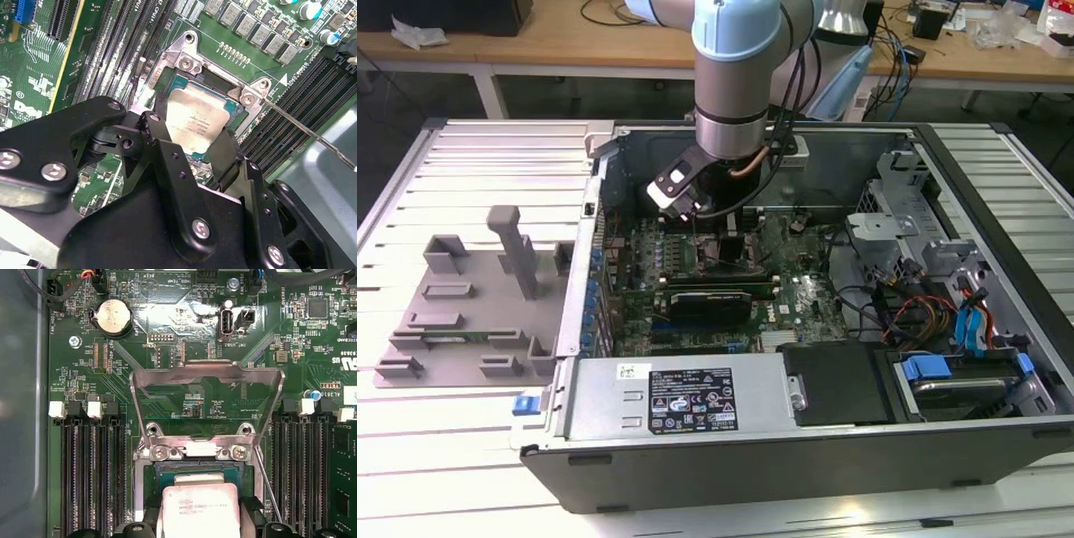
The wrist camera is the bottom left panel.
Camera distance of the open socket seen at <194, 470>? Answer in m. 0.157
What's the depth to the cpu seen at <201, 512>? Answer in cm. 14.9
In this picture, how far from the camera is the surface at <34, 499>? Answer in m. 0.154
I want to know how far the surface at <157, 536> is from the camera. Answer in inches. 4.2
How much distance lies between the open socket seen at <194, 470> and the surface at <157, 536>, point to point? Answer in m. 0.055
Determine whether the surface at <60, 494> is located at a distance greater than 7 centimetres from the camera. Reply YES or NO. YES.
